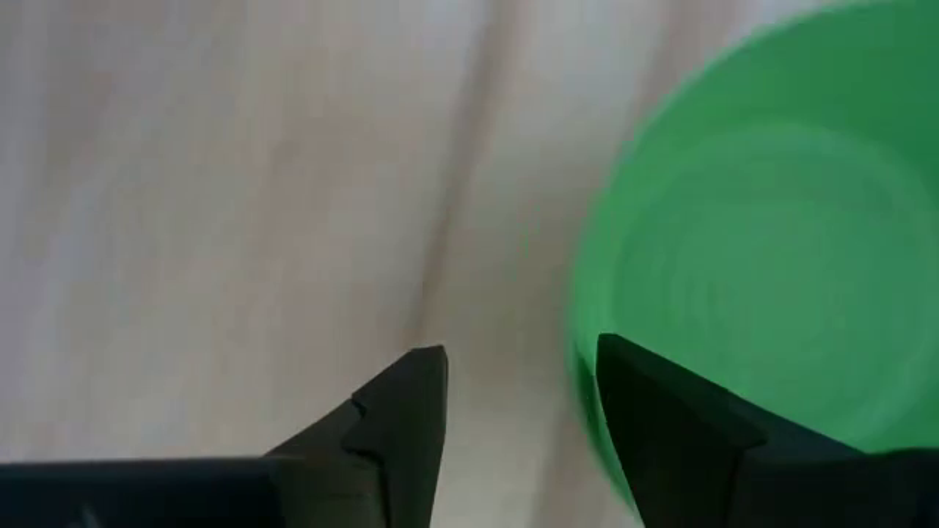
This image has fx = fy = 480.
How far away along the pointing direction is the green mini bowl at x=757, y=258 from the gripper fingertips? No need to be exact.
1 in forward.
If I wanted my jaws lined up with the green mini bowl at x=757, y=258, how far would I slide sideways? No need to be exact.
Approximately 3 in to the right.
